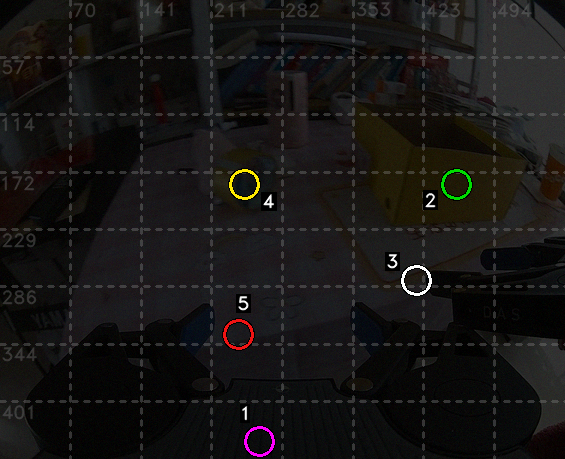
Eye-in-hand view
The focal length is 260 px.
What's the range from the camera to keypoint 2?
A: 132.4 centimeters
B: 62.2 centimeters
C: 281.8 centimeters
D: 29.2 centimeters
D

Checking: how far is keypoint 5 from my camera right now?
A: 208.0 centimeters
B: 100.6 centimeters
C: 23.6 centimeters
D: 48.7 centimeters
C

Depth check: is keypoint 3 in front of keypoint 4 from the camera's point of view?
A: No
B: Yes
B

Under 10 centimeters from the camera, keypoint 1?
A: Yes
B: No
A

